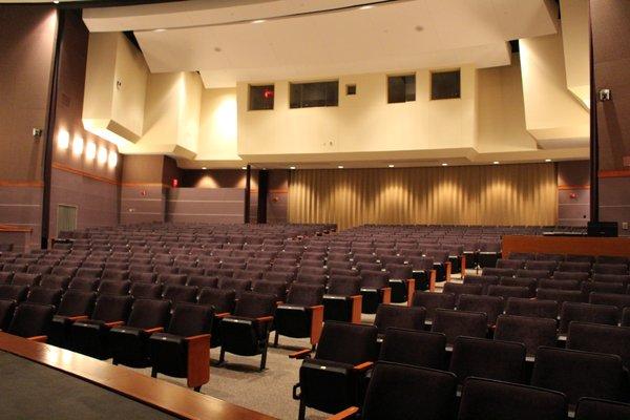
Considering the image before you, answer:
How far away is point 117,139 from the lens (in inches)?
642

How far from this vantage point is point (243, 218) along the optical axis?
18.0 metres

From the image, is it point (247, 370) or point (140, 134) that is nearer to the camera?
point (247, 370)

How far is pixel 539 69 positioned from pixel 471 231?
179 inches

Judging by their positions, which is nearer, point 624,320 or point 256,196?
point 624,320

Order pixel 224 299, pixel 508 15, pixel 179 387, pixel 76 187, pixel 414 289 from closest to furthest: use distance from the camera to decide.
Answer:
pixel 179 387, pixel 224 299, pixel 414 289, pixel 508 15, pixel 76 187

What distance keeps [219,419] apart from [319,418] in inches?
62.5

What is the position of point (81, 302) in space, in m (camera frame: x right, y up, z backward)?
(-2.11, -0.84, -4.75)

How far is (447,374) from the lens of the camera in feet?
7.48

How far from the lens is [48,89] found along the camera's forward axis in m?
12.8

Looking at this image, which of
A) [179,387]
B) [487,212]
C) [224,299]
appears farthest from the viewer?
[487,212]

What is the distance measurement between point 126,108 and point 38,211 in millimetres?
4293

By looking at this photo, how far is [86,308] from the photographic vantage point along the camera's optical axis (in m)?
4.71

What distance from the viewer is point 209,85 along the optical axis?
17.1 m

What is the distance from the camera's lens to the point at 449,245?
9562mm

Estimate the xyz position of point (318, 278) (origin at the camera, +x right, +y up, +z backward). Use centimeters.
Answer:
(4, -76, -581)

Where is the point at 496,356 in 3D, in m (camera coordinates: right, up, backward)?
(0.96, -0.78, -2.80)

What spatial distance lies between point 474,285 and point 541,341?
1578mm

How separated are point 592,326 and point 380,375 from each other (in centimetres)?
162

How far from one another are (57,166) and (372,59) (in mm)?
8817

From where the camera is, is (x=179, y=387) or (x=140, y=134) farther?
(x=140, y=134)

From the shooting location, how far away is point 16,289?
5098 millimetres

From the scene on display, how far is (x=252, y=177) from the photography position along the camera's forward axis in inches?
737
